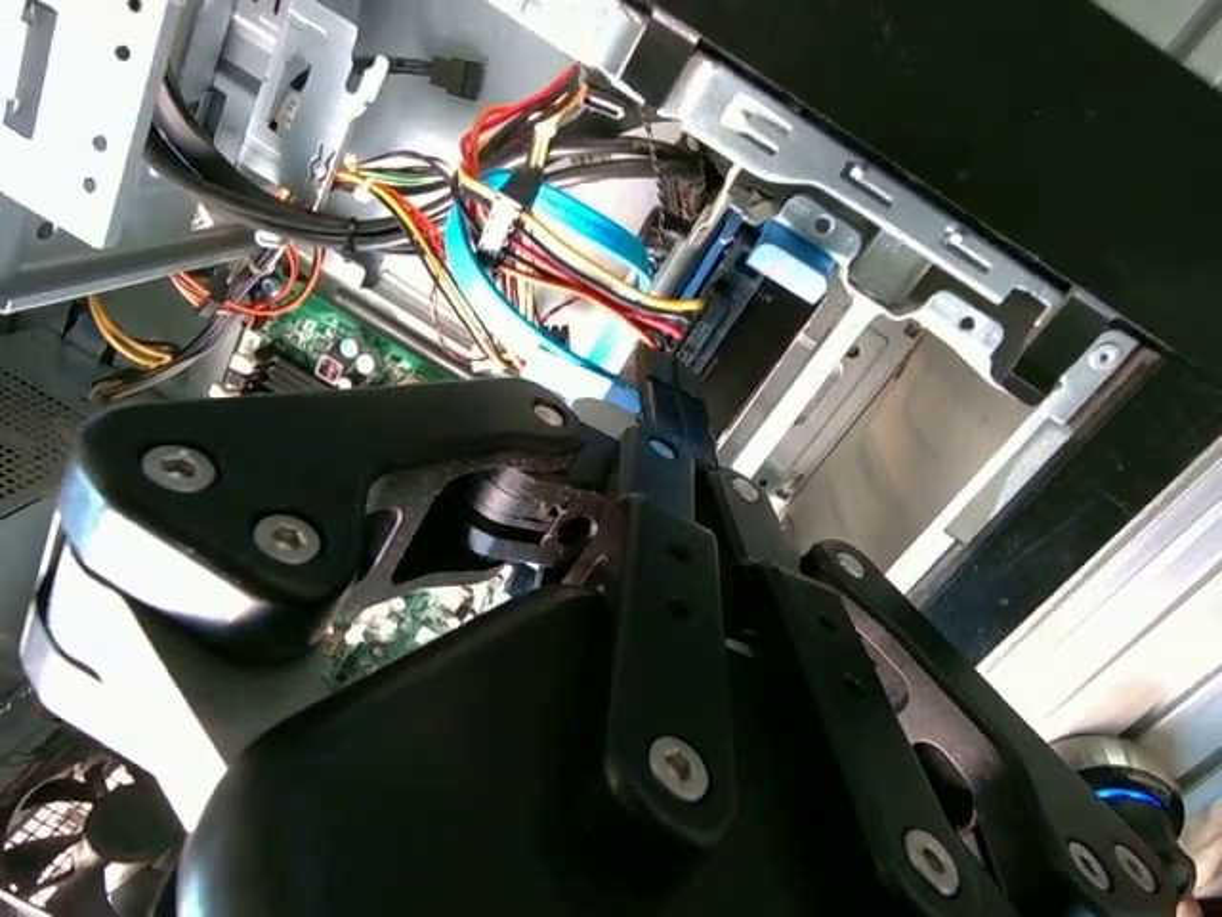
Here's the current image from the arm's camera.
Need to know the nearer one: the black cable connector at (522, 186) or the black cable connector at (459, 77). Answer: The black cable connector at (522, 186)
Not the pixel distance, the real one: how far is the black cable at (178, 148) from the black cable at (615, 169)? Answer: Approx. 0.127 m
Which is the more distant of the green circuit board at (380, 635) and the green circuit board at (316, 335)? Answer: The green circuit board at (380, 635)
